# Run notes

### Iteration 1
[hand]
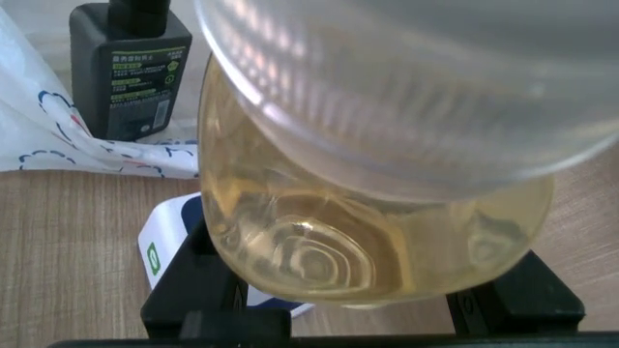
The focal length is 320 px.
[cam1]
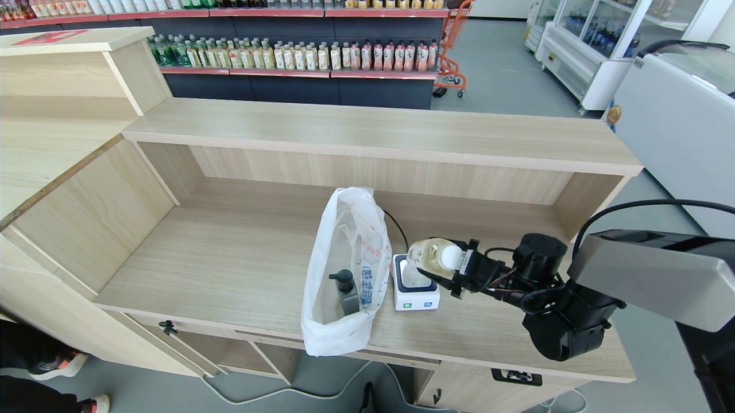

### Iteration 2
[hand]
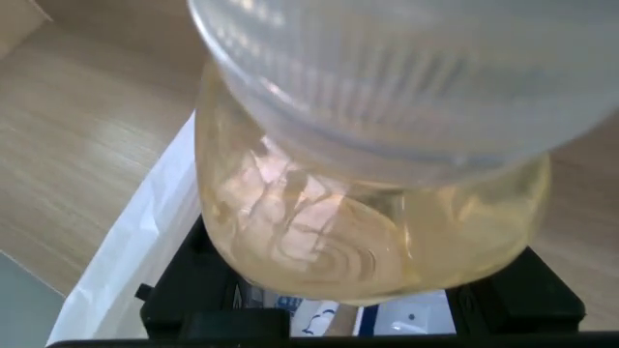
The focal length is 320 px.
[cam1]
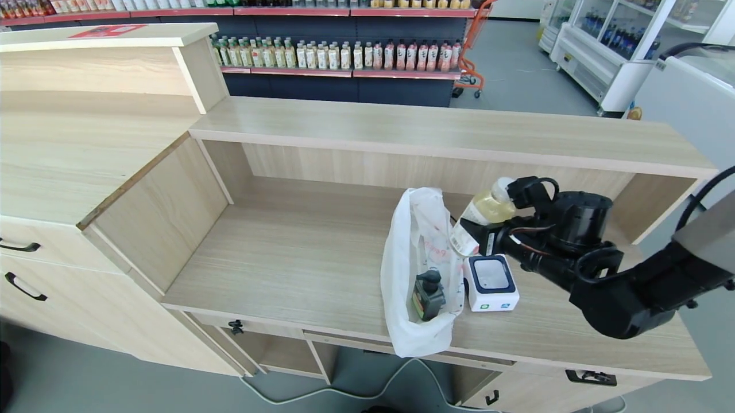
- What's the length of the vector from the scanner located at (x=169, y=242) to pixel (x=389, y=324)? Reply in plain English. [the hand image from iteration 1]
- Looks like 18.8 cm.
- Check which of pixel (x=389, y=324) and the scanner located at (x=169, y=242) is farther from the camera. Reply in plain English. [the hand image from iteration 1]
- Farther: pixel (x=389, y=324)
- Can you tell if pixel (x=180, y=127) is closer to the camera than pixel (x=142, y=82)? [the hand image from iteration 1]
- No.
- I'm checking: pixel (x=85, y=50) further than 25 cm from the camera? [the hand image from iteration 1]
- No.
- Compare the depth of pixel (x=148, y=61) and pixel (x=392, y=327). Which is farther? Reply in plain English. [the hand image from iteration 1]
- My answer is pixel (x=392, y=327).
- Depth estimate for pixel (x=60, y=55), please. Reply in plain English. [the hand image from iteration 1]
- 25.7 cm, roughly.
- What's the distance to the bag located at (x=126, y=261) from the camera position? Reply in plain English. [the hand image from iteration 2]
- 22.5 cm or so.
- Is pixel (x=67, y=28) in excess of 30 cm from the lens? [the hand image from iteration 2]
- Yes.
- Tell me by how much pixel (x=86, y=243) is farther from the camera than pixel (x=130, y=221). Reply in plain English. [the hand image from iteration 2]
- By about 9.6 cm.
